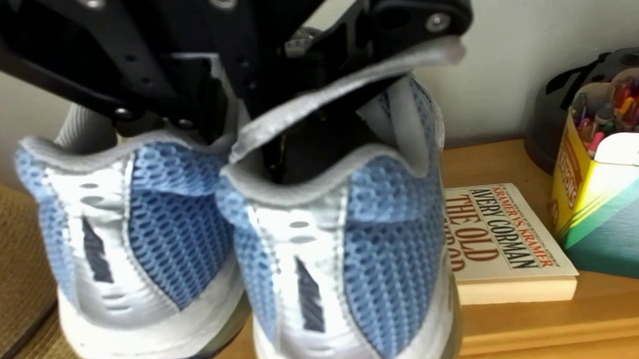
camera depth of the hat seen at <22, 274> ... 0.248 m
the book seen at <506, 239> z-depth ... 0.256 m
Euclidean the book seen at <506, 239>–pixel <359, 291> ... 0.199 m
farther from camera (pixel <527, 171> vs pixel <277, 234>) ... pixel <527, 171>
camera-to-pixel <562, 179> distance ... 0.256 m
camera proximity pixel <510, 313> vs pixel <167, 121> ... pixel <167, 121>
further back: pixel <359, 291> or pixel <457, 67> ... pixel <457, 67>
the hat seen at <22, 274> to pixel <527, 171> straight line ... 0.408 m
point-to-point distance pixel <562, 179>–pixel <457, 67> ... 0.169 m
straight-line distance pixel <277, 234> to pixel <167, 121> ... 0.060 m
